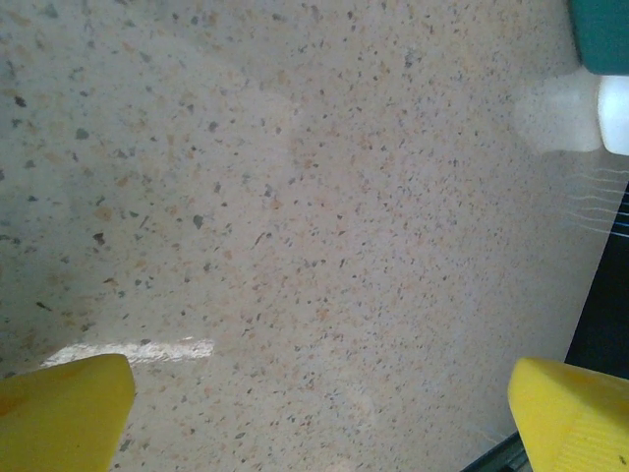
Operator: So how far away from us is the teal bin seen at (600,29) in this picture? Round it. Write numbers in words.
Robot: twenty-seven centimetres
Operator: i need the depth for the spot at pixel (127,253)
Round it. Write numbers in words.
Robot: eleven centimetres
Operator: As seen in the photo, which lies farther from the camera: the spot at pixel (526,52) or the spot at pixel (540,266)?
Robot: the spot at pixel (540,266)
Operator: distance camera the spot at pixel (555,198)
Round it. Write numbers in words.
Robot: thirty-seven centimetres
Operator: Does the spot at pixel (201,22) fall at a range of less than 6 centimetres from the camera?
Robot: no
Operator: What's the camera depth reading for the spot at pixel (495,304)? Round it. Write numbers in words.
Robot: thirty-two centimetres
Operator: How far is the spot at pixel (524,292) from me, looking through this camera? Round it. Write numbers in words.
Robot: thirty-eight centimetres
